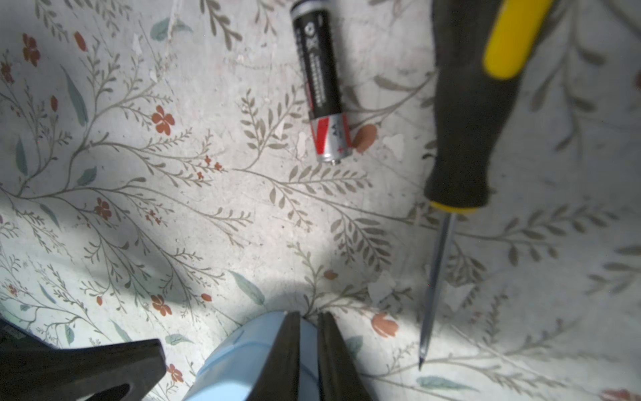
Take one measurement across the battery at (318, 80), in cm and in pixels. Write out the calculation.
Actual span ~ 1.1 cm
Edges: (304, 83), (337, 78)
Span in the image = sqrt((337 - 304)**2 + (83 - 78)**2) = 33 px
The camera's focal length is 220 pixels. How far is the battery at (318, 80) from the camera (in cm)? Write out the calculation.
Depth = focal length * actual span / span in the image = 220 * 1.1 / 33 = 7.3 cm
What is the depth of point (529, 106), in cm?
6.8
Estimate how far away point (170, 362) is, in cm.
18.0
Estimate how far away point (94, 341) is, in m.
0.22
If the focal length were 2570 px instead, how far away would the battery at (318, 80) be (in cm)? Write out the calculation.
Depth = focal length * actual span / span in the image = 2570 * 1.1 / 33 = 85.7 cm
